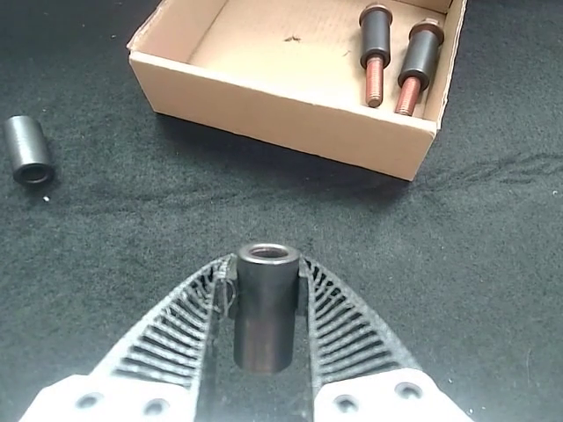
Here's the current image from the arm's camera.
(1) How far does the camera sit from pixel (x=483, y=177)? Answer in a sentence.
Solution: Pixel (x=483, y=177) is at a depth of 0.217 metres.
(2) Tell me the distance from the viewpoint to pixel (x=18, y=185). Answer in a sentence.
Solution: From the viewpoint of this photo, pixel (x=18, y=185) is 0.220 metres away.
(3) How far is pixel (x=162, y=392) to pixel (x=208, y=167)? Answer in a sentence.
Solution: The distance of pixel (x=162, y=392) from pixel (x=208, y=167) is about 0.160 metres.
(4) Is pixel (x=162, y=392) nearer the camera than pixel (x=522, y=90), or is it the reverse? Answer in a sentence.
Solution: Of pixel (x=162, y=392) and pixel (x=522, y=90), the camera is closer to pixel (x=162, y=392).
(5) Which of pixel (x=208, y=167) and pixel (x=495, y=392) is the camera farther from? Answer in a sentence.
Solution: Of pixel (x=208, y=167) and pixel (x=495, y=392), the one with the larger depth is pixel (x=208, y=167).
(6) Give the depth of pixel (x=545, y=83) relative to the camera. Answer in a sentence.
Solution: The picture puts pixel (x=545, y=83) at a depth of 0.249 metres.
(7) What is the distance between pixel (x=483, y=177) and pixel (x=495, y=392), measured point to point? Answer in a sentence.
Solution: Pixel (x=483, y=177) and pixel (x=495, y=392) are 0.108 metres apart.
